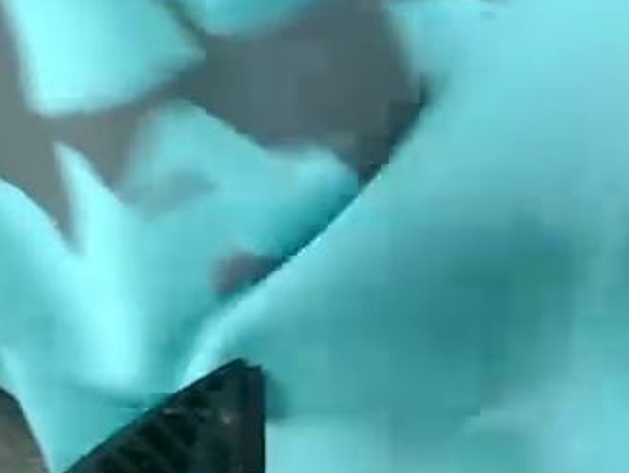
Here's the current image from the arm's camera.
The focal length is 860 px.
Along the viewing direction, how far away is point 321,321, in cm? 13.7 centimetres
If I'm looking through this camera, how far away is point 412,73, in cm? 12.8 centimetres
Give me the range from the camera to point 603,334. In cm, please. 14.2 centimetres
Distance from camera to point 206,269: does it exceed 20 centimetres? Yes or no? no
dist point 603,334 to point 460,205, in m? 0.037 metres
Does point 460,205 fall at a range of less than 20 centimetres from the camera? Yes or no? yes
